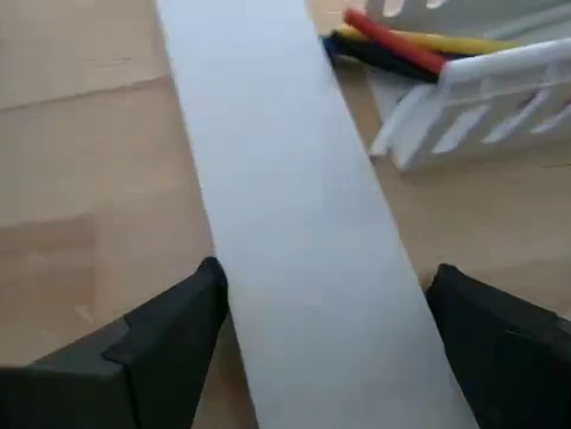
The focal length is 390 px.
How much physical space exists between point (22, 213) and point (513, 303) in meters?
0.14

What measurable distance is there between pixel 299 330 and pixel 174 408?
37 millimetres

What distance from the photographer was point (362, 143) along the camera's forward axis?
4.89 inches

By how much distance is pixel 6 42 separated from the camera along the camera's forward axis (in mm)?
147

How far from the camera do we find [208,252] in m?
0.12

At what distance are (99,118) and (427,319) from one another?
12.3 cm

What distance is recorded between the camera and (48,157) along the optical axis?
0.13 metres

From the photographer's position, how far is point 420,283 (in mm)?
109

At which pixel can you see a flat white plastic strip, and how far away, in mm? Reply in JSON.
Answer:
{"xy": [296, 227], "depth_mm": 109}

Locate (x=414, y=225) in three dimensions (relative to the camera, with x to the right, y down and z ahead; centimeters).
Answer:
(3.8, 0.3, 11.4)

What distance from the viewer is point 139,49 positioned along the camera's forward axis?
0.467ft

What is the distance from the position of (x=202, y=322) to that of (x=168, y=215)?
0.146 ft

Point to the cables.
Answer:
(397, 47)

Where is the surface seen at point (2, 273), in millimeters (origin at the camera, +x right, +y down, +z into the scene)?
(-88, 18, 119)

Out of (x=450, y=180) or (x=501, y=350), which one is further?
(x=450, y=180)

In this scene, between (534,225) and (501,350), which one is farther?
(534,225)

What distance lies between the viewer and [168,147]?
0.13 metres

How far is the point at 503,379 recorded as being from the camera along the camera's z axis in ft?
0.24

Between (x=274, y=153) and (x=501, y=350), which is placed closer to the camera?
(x=501, y=350)
